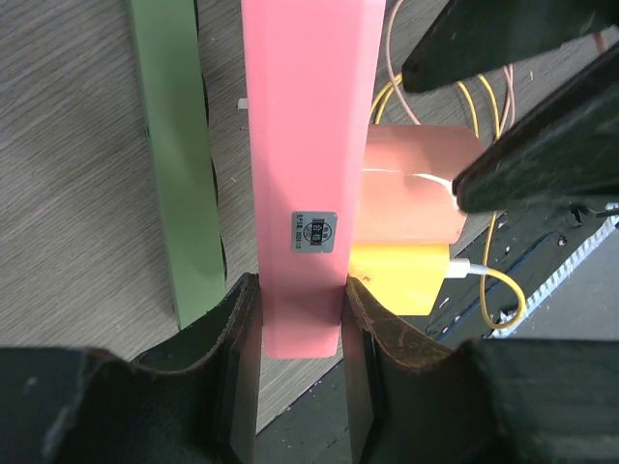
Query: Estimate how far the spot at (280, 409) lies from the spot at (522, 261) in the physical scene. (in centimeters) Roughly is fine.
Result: 28 centimeters
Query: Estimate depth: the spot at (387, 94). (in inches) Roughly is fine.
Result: 11 inches
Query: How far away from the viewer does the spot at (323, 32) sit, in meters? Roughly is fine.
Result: 0.08 meters
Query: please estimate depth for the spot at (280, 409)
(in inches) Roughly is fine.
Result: 12 inches
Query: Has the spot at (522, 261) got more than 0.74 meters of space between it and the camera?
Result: No
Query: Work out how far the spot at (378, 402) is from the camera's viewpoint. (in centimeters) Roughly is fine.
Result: 7 centimeters
